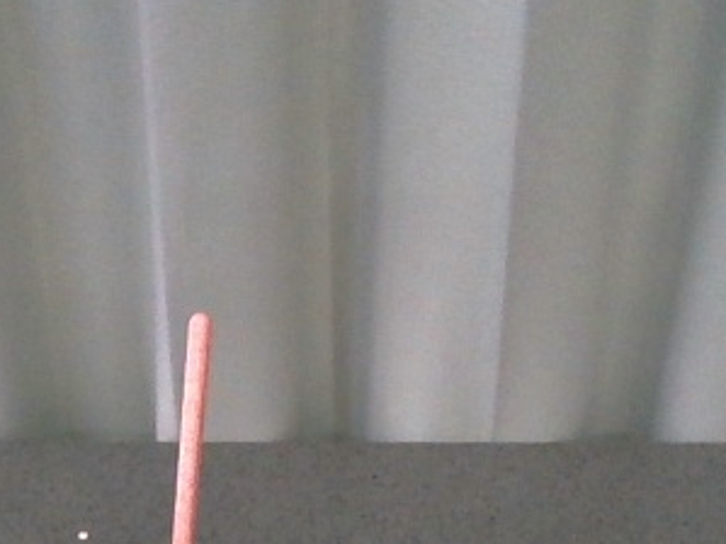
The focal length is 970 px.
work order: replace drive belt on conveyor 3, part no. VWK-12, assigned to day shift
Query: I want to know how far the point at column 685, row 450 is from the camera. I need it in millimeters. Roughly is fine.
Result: 631 mm
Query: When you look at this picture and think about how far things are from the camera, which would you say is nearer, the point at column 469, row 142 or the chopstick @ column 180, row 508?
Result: the chopstick @ column 180, row 508
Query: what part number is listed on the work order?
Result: the part number is VWK-12.
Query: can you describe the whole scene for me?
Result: a thin stick with a rounded tip pokes up from the bottom of the frame, left of centre. behind it hangs a pale, softly folded curtain, and below that is a dark speckled surface with a tiny bright spot near the lower left corner.
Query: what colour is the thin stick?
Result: pinkish red
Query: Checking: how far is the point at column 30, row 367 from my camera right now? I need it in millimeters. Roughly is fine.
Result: 627 mm
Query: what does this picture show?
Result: it shows a slim rod standing up in front of a draped curtain, with a plain dark grey surface underneath.
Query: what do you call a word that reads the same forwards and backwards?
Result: a palindrome
